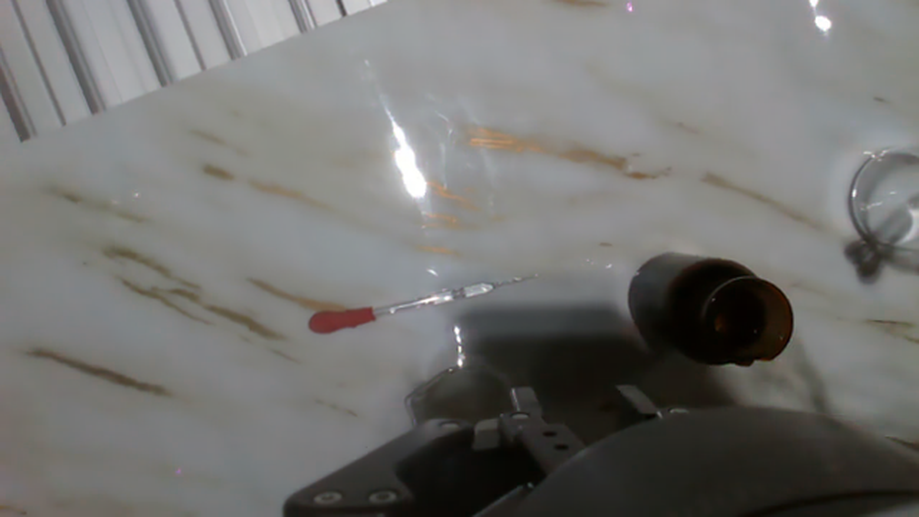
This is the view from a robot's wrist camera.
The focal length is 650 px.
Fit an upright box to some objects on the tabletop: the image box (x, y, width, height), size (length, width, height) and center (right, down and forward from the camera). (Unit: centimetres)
1. brown glass bottle: [629, 253, 164, 113]; [5.3, 5.1, 10.2]; [12.7, 2.7, 35.5] cm

